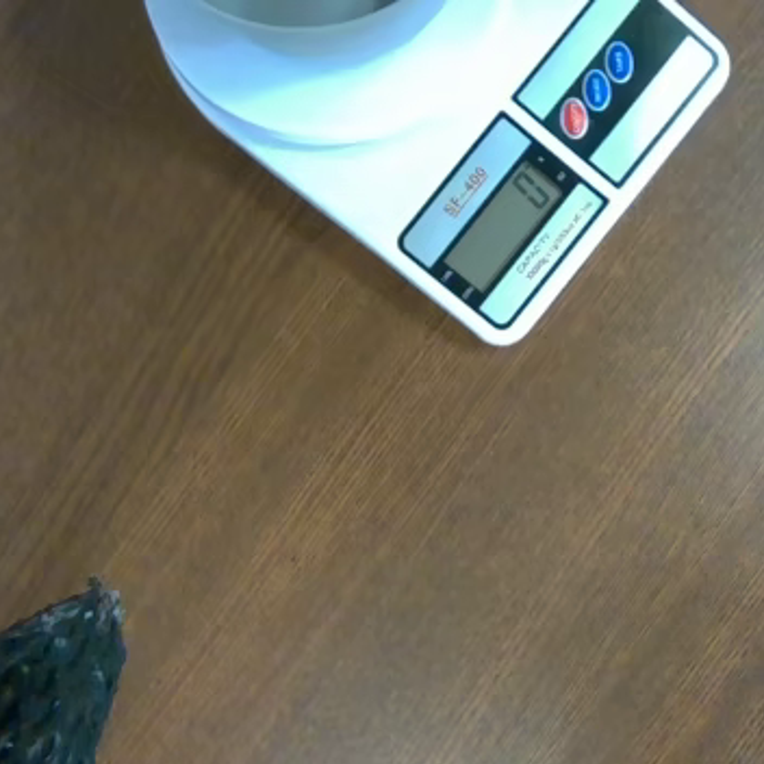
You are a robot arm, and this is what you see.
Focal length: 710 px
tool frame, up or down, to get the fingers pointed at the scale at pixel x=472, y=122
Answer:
It's up.
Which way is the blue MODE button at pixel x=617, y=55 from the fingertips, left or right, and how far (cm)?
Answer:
6.3 centimetres to the right, approximately.
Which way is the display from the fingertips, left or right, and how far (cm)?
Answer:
2.6 centimetres to the right, approximately.
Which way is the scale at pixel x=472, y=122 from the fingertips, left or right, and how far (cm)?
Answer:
0.5 centimetres to the right, approximately.
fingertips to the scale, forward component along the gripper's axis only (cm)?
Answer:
I'd say 22.4 centimetres.
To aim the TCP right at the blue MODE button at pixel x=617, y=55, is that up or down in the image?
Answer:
Up in the wrist-cam view.
